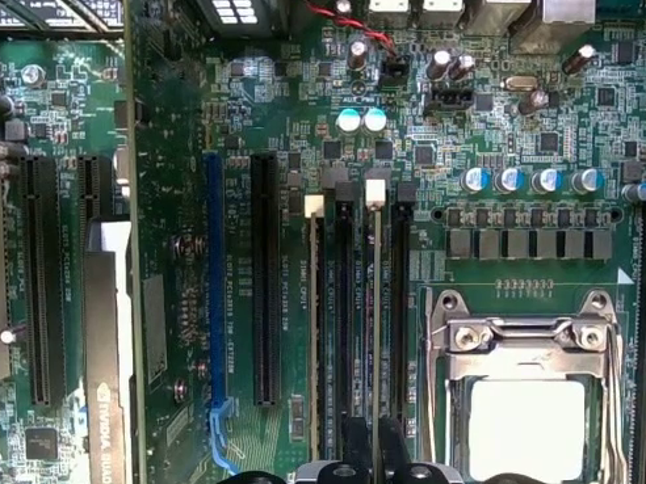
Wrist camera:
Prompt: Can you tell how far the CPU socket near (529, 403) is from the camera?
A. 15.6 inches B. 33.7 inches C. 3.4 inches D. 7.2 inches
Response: D

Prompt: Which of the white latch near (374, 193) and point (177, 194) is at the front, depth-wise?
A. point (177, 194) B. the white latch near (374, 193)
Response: A

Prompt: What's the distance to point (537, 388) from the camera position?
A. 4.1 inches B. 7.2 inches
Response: B

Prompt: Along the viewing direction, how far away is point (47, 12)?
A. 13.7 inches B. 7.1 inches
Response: B

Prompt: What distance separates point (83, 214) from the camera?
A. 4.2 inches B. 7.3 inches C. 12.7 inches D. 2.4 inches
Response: B

